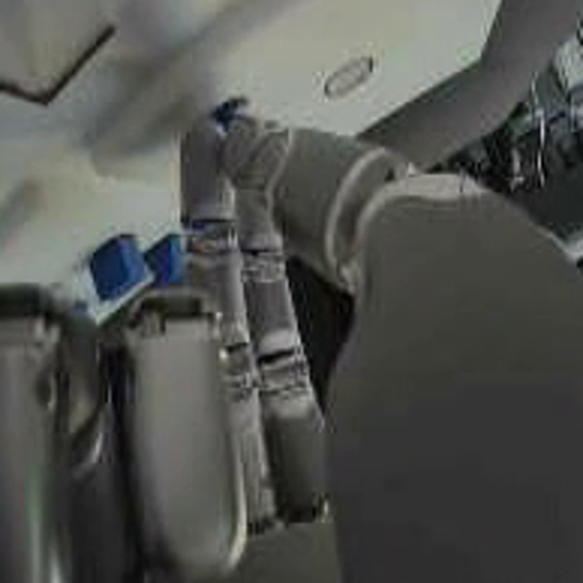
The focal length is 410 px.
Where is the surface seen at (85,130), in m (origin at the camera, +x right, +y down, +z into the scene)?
(-0.060, -0.036, 0.106)

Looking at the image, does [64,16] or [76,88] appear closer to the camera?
[64,16]

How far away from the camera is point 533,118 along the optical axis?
3.757 ft

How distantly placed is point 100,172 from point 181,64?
0.05 meters

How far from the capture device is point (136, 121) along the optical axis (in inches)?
4.45

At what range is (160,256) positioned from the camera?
206 millimetres

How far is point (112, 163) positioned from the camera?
0.413 feet

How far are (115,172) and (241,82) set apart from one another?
0.166ft

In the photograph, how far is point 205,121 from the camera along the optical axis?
126 millimetres

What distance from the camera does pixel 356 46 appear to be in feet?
0.45

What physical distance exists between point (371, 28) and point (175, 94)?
7.1 cm

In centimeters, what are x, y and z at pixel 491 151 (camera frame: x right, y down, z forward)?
(40.4, -23.1, 74.0)

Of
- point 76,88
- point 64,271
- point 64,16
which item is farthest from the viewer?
point 64,271

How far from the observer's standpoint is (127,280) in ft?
0.56

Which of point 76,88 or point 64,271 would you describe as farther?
point 64,271

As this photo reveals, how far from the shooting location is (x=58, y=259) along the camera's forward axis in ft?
0.54

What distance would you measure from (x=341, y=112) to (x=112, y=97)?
12.0 centimetres

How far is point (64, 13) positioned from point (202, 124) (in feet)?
0.25

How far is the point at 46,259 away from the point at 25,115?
0.09 meters

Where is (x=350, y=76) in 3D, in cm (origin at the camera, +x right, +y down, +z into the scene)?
(2.3, -7.0, 15.5)

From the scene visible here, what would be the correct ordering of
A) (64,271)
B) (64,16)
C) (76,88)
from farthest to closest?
(64,271) > (76,88) > (64,16)

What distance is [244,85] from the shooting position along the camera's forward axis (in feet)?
0.40
